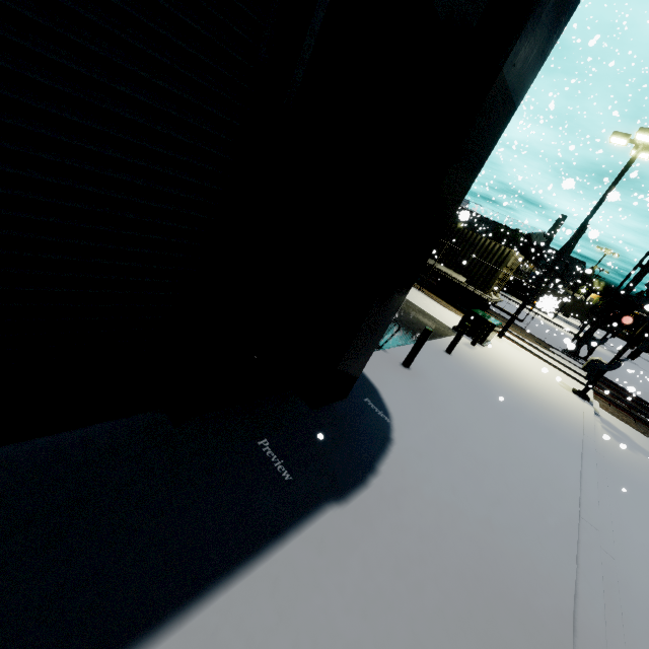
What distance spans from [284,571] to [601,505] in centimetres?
764

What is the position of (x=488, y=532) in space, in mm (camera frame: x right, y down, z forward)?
(2309, 2938, 4574)

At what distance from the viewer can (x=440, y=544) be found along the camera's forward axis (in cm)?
404

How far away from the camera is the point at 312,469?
13.8 feet

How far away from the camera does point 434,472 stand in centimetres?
521

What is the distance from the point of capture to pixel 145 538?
2.78m

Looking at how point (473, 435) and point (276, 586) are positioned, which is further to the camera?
point (473, 435)

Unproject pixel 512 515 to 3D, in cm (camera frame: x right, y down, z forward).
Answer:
(297, 301, 512)

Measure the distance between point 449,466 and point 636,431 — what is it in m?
13.9

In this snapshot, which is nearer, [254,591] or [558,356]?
[254,591]

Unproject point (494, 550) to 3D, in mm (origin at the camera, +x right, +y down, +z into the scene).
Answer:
(2272, 3018, 4340)

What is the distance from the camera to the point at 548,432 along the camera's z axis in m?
8.71

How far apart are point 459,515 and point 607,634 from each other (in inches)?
86.9

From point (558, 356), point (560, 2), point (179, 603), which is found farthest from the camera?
point (558, 356)

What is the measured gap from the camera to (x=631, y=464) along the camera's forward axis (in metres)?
10.1

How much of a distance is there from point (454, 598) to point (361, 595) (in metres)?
1.17

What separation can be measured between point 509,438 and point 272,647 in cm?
672

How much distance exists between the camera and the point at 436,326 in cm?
1365

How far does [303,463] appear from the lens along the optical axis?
4.21m

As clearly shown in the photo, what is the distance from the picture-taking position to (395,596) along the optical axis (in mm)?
3250

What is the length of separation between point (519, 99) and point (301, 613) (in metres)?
6.00

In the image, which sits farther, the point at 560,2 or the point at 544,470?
the point at 544,470

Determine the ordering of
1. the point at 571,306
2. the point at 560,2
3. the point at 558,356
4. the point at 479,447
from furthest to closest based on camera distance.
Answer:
the point at 571,306
the point at 558,356
the point at 479,447
the point at 560,2
